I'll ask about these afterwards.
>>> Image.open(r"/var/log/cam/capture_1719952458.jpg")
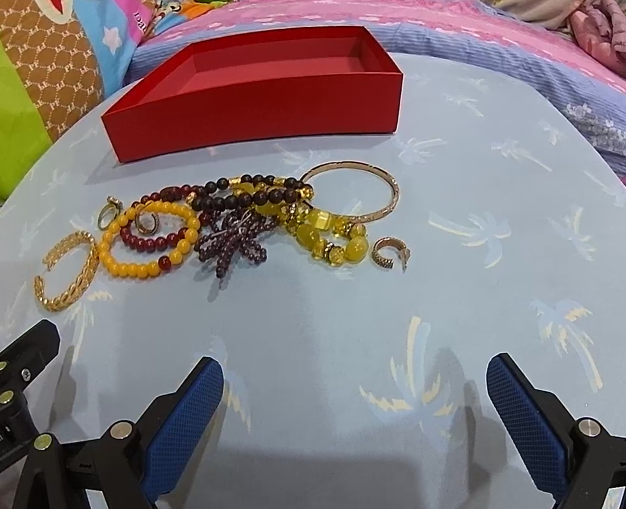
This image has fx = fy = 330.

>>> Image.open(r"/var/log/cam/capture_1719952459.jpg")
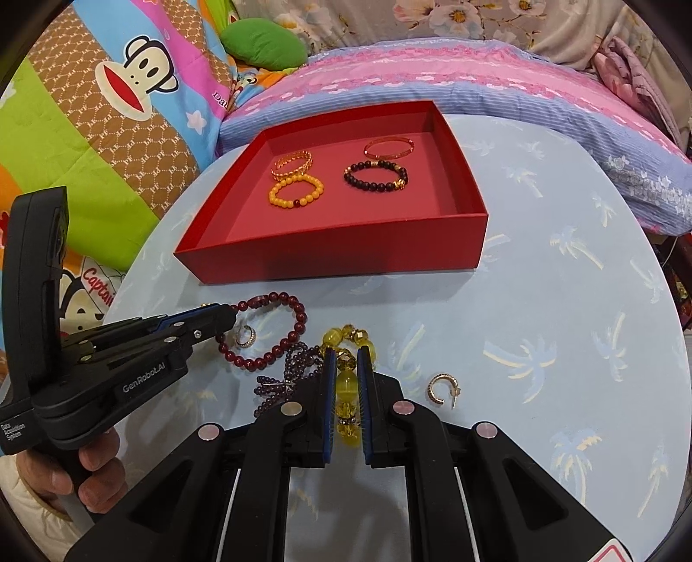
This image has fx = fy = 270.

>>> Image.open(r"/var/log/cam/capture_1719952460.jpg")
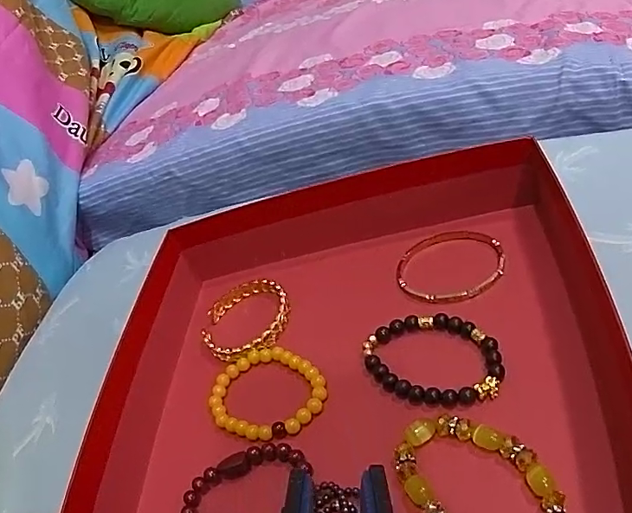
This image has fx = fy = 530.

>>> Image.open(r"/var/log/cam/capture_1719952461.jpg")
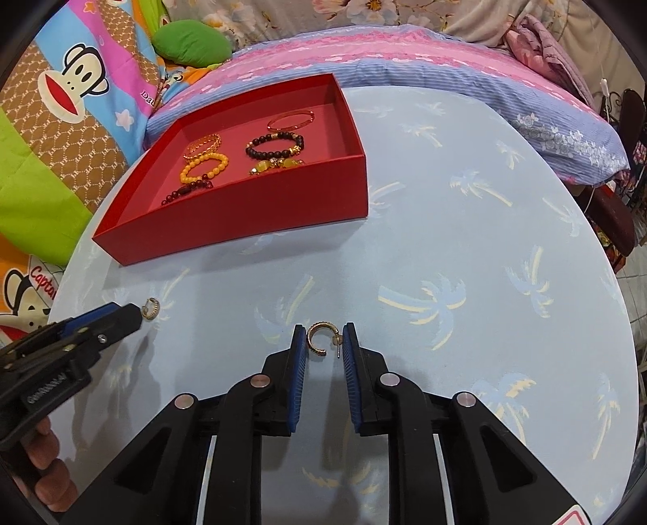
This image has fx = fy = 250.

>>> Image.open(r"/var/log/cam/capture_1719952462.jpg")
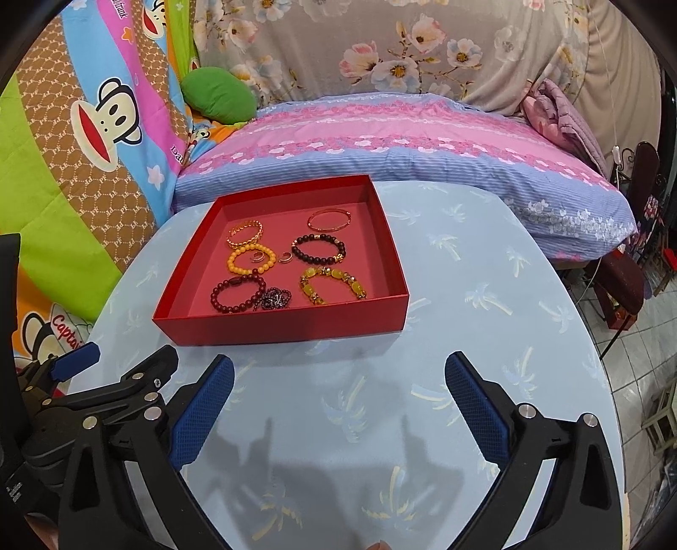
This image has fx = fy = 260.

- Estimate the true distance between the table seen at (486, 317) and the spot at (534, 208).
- 38.8 cm.
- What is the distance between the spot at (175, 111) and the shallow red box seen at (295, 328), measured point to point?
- 76.7 cm.
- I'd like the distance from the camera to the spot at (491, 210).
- 36.3 cm.
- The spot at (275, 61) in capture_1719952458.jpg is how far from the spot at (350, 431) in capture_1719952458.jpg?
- 43.7 cm.
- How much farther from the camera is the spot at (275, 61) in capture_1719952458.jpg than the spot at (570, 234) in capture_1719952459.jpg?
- 22.1 cm.
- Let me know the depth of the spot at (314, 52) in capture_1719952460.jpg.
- 58.8 cm.
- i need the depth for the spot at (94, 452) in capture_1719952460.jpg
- 23.4 cm.
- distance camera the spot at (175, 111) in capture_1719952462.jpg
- 53.0 cm.
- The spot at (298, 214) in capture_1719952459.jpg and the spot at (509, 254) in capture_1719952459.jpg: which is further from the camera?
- The spot at (298, 214) in capture_1719952459.jpg.
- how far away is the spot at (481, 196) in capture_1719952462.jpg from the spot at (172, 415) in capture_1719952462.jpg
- 48.7 cm.
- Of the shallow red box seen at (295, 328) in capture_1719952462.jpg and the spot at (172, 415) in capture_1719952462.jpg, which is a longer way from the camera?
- The shallow red box seen at (295, 328) in capture_1719952462.jpg.
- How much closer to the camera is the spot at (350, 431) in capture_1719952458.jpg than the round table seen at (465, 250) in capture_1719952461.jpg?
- 3.2 cm.
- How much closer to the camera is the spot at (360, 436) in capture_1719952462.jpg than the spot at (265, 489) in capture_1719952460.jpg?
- 5.5 cm.
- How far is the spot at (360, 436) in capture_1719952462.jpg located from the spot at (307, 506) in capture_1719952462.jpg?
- 7.1 cm.
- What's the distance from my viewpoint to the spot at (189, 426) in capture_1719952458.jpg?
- 8.5 cm.
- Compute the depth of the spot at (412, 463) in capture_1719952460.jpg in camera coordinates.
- 20.9 cm.
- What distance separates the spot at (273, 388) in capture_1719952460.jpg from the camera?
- 27.8 cm.
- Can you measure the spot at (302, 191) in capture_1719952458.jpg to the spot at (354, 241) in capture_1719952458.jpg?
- 4.1 cm.
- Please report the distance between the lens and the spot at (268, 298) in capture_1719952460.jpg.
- 33.8 cm.
